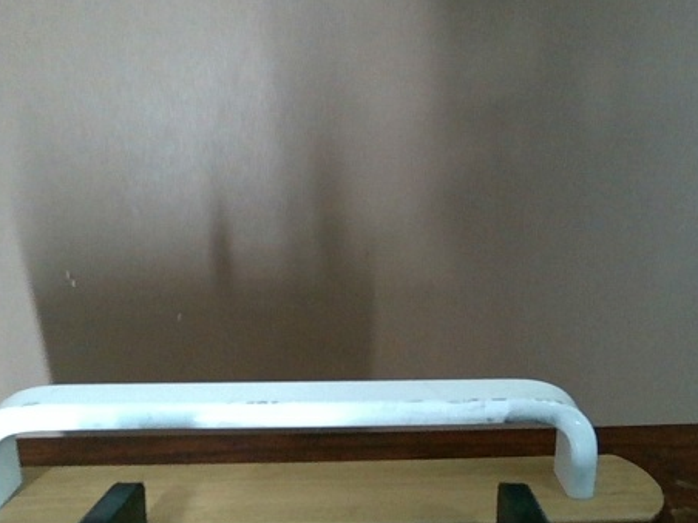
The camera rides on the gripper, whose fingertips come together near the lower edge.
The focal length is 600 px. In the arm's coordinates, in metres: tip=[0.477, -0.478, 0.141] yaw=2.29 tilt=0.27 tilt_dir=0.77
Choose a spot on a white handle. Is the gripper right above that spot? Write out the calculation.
White handle: at (64, 408)
Going straight down, the gripper lands at: (324, 495)
Offset right in the picture ≈ -0.067 m
Offset up in the picture ≈ 0.030 m
Picture right, in the arm's axes = (cos(yaw), sin(yaw)) = (cos(2.29), sin(2.29)) = (-0.659, 0.752)
Picture up, in the arm's axes = (-sin(yaw), cos(yaw)) = (-0.752, -0.659)
Move = offset right · picture right + offset up · picture up = -0.067 · (-0.659, 0.752) + 0.030 · (-0.752, -0.659) = (0.022, -0.070) m
Goal = tip + move = (0.477, -0.478) + (0.022, -0.070) = (0.499, -0.548) m
Length of the move = √(0.022² + (-0.070)²) = 0.073 m
Lined up (within 0.02 m)? 0.073 ≥ 0.02, so no
